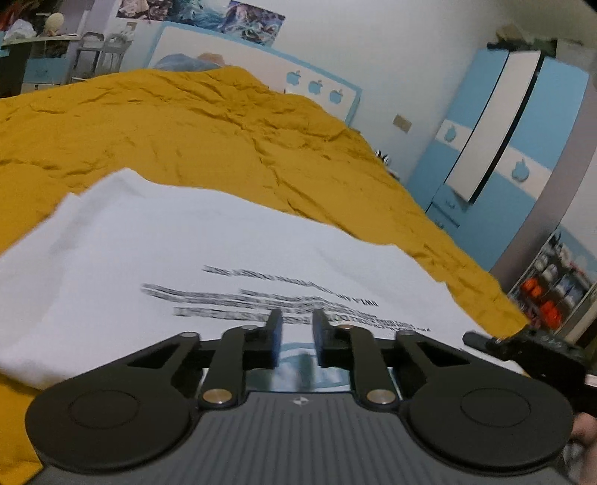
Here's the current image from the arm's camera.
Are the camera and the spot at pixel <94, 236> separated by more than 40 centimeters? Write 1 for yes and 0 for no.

0

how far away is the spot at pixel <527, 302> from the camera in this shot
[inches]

56.9 inches

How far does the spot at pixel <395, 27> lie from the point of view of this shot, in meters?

1.481 meters

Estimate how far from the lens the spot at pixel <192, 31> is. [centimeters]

131.4 centimeters

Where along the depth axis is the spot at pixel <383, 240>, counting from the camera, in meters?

0.501 meters

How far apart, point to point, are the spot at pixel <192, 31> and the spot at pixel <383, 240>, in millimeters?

1869 millimeters

